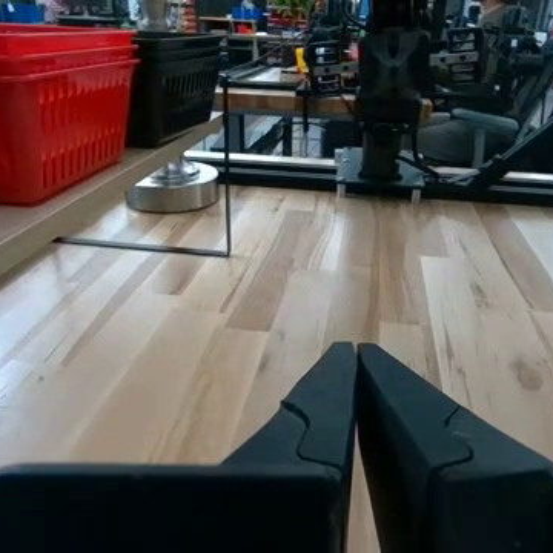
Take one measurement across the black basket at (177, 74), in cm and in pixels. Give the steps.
Actual size ≈ 6.8 cm
Edges: (171, 138), (178, 34)
Size in the image = √((178 - 171)² + (138 - 34)²) = 104 px
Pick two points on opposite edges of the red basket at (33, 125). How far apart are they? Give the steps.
Actual size ≈ 5.5 cm
Edges: (36, 73), (46, 197)
Size in the image = √((46 - 36)² + (197 - 73)²) = 124 px
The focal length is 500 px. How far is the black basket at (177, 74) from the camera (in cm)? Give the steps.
Distance = focal length × actual size / size in the image = 500 × 6.8 / 104 = 32.7 cm
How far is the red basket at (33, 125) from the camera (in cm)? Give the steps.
Distance = focal length × actual size / size in the image = 500 × 5.5 / 124 = 22.2 cm
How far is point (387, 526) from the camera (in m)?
0.079
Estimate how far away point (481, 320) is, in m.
0.438
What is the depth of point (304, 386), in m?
0.080
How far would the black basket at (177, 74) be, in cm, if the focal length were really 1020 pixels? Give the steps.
Distance = focal length × actual size / size in the image = 1020 × 6.8 / 104 = 66.7 cm
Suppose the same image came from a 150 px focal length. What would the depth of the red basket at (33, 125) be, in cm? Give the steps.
Distance = focal length × actual size / size in the image = 150 × 5.5 / 124 = 6.7 cm
